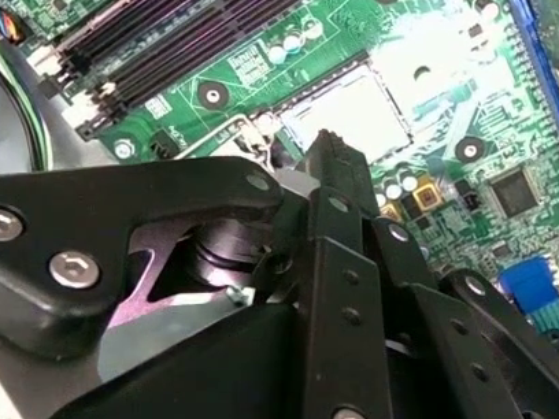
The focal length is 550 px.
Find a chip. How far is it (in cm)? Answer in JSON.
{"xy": [511, 191], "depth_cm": 23.0}
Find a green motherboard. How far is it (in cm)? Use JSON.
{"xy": [402, 58], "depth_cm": 20.2}
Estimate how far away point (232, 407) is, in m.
0.069
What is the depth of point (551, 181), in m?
0.230
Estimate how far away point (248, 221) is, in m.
0.115
